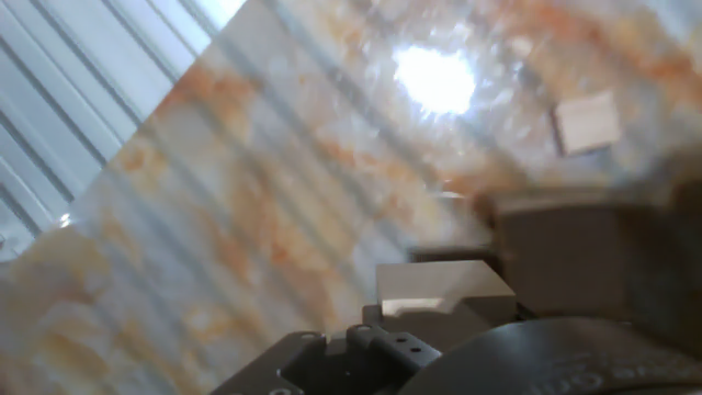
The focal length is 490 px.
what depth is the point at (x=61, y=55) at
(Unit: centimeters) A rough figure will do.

Maybe 38cm.

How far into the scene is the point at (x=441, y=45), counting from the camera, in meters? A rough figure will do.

Roughly 0.33m.

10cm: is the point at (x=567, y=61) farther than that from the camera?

yes

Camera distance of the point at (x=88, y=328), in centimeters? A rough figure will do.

Somewhere near 41cm.

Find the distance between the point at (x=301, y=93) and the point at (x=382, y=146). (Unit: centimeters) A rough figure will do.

7cm

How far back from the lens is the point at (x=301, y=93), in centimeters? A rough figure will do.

Maybe 35cm.

